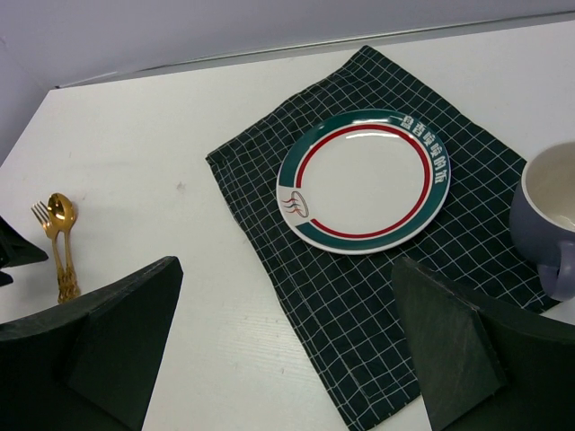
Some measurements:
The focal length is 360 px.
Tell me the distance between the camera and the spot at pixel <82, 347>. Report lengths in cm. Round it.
8
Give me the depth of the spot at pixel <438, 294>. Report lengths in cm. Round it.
10
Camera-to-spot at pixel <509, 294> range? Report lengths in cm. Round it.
32
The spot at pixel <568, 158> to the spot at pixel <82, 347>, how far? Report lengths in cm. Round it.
35
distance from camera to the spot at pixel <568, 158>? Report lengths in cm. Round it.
28
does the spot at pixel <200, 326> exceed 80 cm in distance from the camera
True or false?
False.
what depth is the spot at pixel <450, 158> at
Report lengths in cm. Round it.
40
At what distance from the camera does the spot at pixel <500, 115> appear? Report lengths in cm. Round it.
41
